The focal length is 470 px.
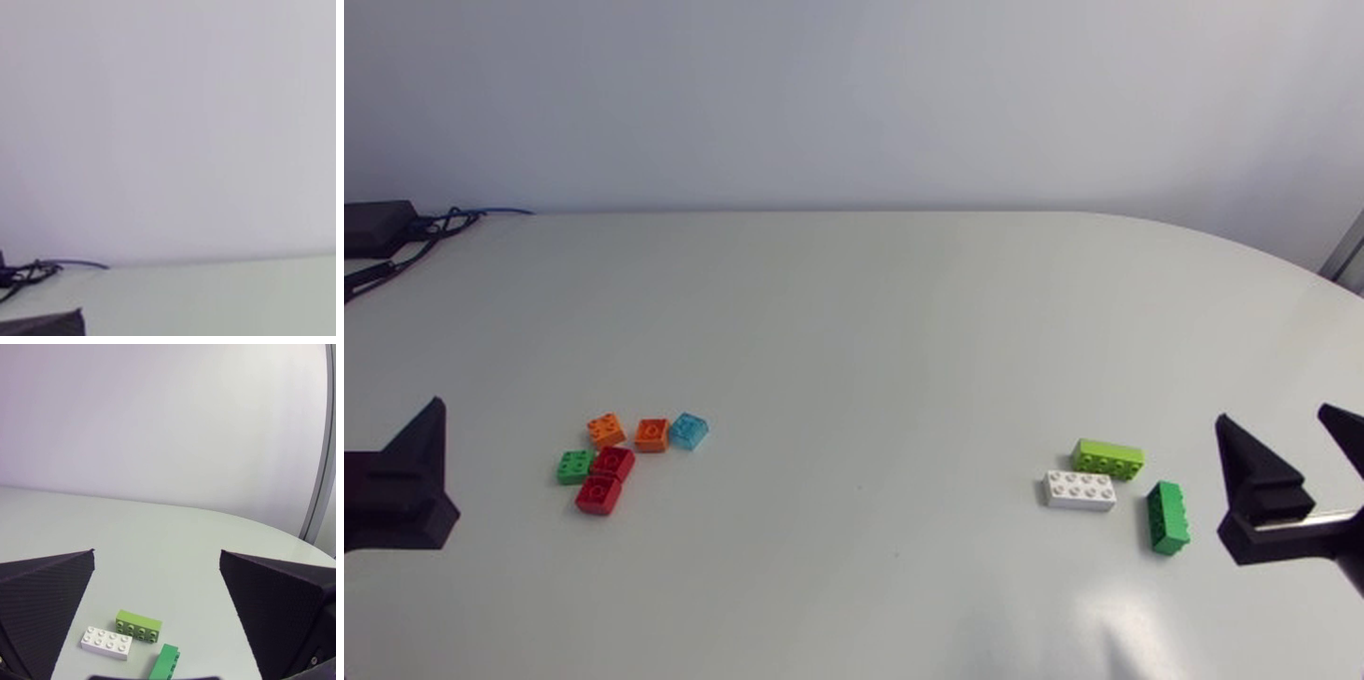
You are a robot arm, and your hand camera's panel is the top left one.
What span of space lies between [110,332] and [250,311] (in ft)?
0.613

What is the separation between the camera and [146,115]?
797 millimetres

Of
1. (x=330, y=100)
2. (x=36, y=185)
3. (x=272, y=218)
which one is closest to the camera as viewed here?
(x=330, y=100)

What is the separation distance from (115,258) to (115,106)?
274 mm

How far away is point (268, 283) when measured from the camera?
2.251 ft

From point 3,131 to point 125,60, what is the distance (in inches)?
10.57

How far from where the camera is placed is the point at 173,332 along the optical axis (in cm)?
57.3

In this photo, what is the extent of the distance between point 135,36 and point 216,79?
0.514 feet

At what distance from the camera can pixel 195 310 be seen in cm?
63.0

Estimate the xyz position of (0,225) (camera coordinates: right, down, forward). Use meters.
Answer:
(-0.330, 0.107, 0.883)

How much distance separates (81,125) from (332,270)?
0.489m

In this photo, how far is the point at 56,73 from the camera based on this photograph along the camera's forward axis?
814mm

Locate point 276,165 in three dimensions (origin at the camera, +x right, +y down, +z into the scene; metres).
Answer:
(0.180, -0.006, 0.768)

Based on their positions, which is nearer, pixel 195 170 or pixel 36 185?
pixel 195 170

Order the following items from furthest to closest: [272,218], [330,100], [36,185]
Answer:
[36,185] > [272,218] > [330,100]

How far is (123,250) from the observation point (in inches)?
33.38

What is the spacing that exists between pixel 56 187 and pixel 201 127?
0.943ft

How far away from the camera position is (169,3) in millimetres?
759

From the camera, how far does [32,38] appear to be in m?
0.812

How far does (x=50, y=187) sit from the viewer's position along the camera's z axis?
0.852 m

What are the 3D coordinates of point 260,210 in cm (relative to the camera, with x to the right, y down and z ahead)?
(15.6, 7.2, 78.5)

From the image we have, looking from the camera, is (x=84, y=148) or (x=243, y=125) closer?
(x=243, y=125)

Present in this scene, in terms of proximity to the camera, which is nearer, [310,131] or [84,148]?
[310,131]
